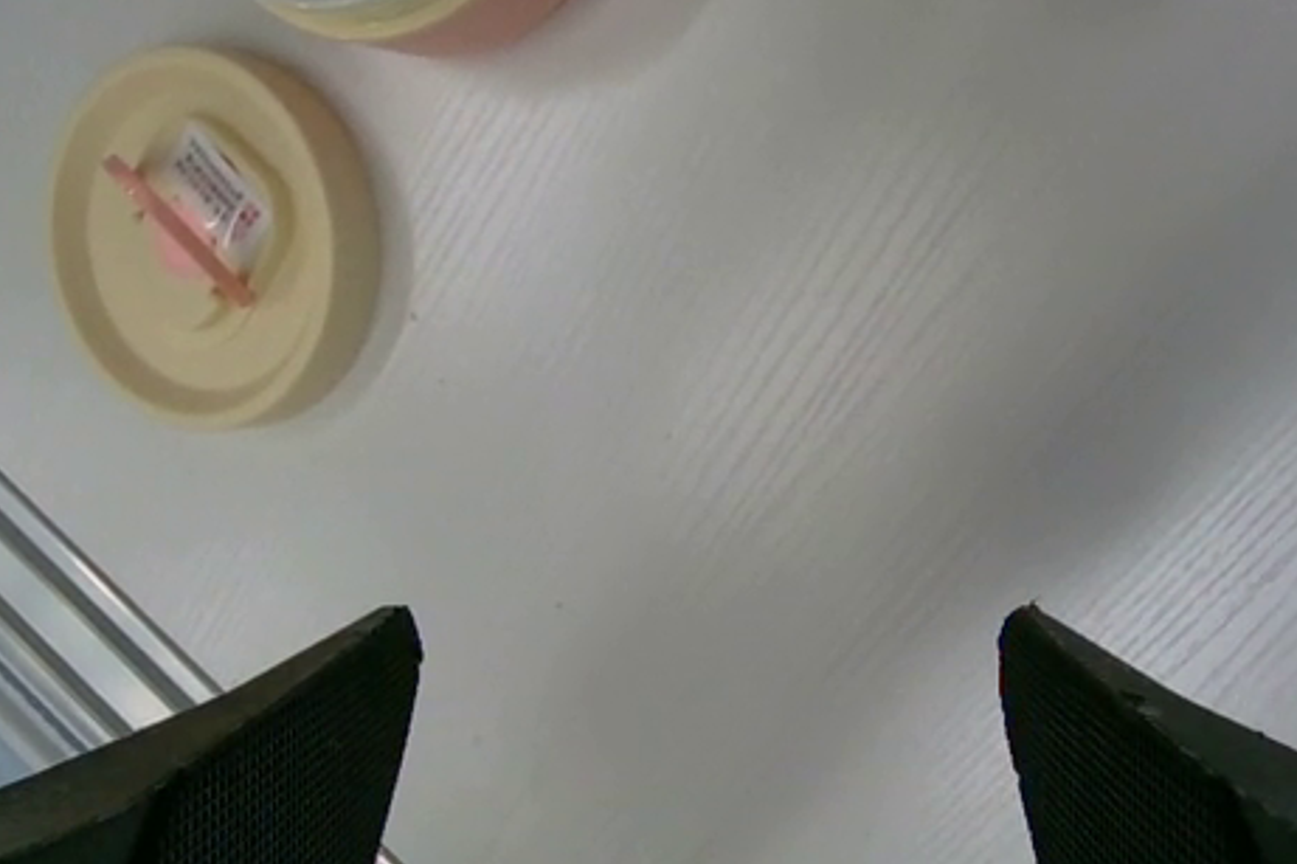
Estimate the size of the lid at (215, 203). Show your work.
Real size: about 11.1 cm
Endpoints: (215, 52), (215, 426)
Size in pixels = 426 - 52 = 374 px
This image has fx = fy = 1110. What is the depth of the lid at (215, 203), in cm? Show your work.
Distance from the camera = focal length * real size / size in pixels = 1110 * 11.1 / 374 = 32.9 cm
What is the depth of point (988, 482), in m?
0.282
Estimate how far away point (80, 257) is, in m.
0.354
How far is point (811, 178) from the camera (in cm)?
28.4
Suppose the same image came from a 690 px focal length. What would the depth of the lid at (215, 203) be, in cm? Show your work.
Distance from the camera = focal length * real size / size in pixels = 690 * 11.1 / 374 = 20.5 cm
